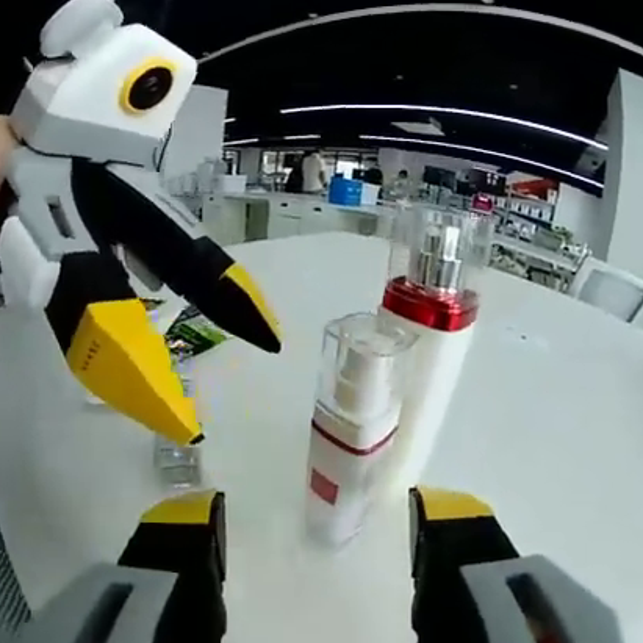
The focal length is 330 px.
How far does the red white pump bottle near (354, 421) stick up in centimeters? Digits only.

11.8

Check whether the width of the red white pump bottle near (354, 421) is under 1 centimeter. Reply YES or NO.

NO

